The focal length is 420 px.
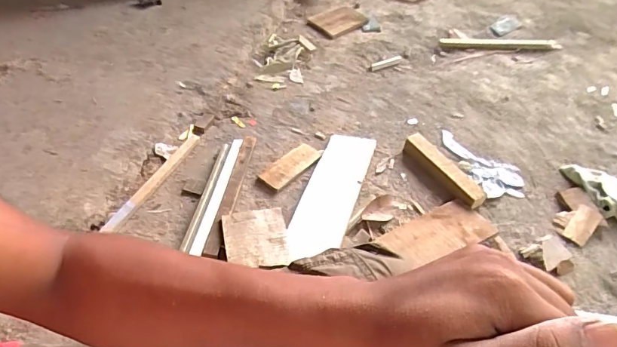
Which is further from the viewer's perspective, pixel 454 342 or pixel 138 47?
pixel 138 47

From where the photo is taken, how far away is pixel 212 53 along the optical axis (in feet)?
4.431

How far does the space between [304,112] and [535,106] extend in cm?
68.8

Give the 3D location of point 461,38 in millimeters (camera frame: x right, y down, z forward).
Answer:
(544, -481, 1532)

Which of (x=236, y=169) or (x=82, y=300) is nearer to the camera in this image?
(x=82, y=300)

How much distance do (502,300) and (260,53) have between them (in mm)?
1318

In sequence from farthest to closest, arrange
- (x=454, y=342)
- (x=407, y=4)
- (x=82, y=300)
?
(x=407, y=4), (x=82, y=300), (x=454, y=342)

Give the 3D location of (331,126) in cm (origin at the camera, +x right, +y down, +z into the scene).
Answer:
(6.2, -13.0, 116.8)

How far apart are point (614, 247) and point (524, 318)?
3.159ft

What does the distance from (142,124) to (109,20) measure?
1.974ft

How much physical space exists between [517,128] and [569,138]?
13.1cm

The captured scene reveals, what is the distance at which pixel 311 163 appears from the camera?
107.1 cm

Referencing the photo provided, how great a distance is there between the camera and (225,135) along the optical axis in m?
1.128

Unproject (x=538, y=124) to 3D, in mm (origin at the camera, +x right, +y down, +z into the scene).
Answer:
(648, -139, 1232)

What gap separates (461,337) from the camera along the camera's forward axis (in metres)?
0.186

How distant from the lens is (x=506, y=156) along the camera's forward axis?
1.127m

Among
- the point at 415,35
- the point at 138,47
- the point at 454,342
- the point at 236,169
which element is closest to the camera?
the point at 454,342

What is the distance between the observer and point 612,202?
99.7 centimetres

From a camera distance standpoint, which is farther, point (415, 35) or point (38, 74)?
point (415, 35)

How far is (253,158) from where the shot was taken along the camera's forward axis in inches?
41.94

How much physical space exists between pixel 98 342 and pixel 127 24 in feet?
4.677

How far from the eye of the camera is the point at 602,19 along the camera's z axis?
1656 mm

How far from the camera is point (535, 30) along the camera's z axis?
1.594 metres
